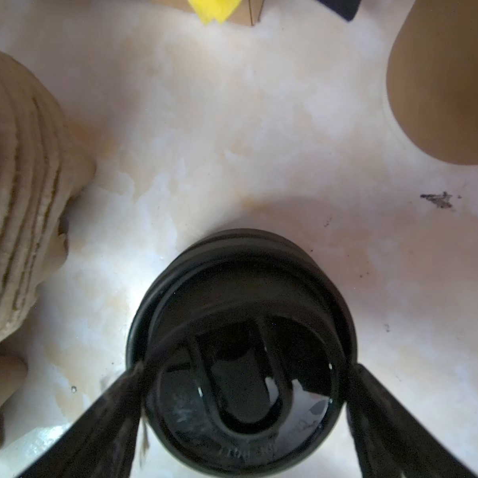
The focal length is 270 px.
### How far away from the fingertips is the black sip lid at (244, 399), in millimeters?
roughly 7 millimeters

